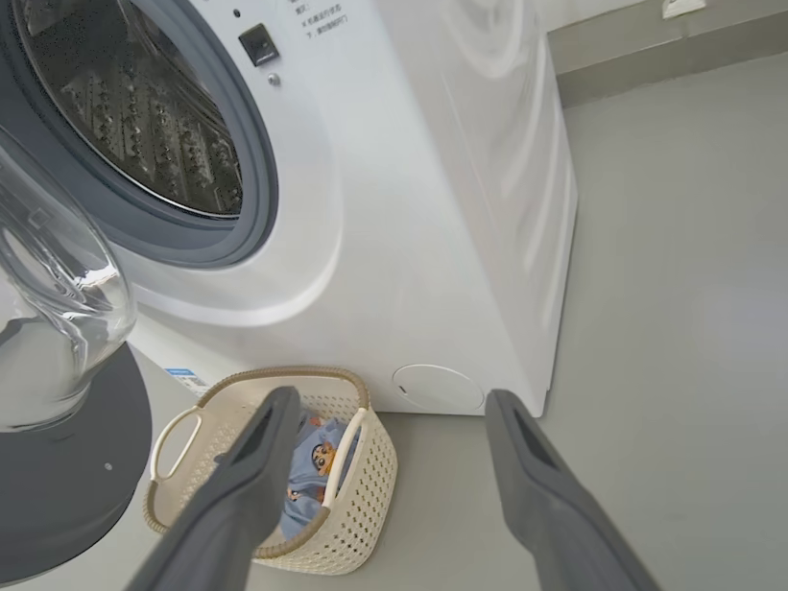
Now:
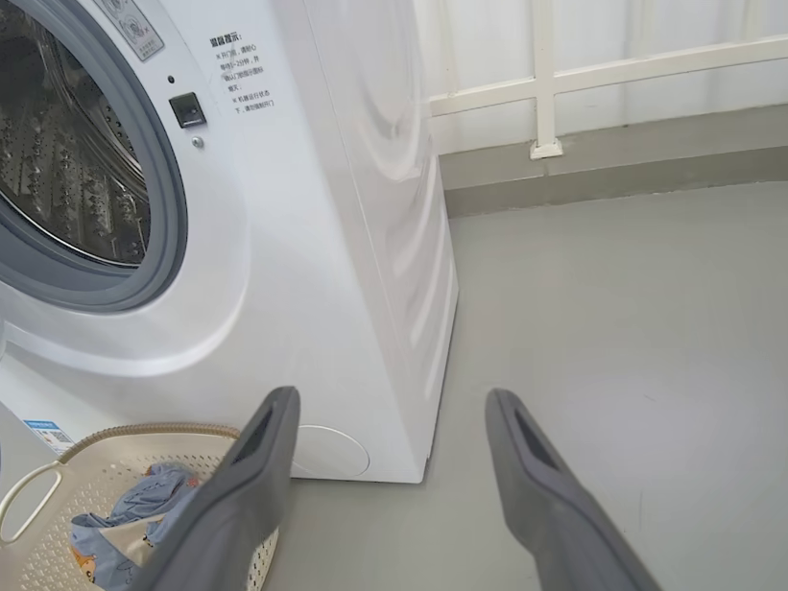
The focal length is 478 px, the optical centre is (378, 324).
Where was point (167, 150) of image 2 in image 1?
[245, 93]
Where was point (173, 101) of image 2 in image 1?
[242, 37]
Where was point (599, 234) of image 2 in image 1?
[755, 110]
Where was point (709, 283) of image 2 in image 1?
out of view
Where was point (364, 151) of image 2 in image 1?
[457, 55]
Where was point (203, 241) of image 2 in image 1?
[295, 185]
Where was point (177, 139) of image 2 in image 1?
[252, 80]
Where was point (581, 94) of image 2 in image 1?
out of view
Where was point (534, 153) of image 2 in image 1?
[667, 10]
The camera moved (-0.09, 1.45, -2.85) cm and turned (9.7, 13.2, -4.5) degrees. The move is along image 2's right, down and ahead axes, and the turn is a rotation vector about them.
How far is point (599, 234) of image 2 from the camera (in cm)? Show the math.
Same point in image 1: (755, 110)
Lens distortion: too large to triangulate
Depth ~ 90.6 cm
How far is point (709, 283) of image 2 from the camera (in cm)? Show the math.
Same point in image 1: out of view, so can't triangulate
Depth ~ 72.4 cm
